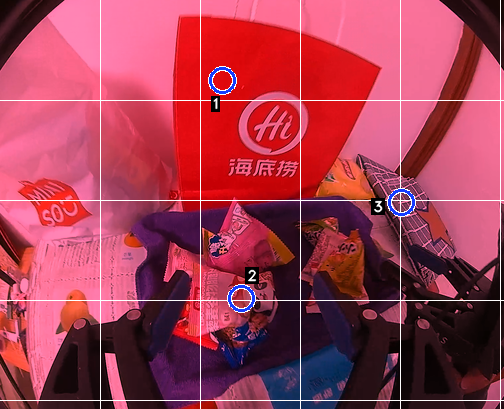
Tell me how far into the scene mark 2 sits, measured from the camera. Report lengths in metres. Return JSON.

{"estimate_m": 0.17}

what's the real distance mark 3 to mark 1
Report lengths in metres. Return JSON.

{"estimate_m": 0.51}

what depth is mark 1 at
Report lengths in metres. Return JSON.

{"estimate_m": 0.17}

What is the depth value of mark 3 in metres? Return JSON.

{"estimate_m": 0.43}

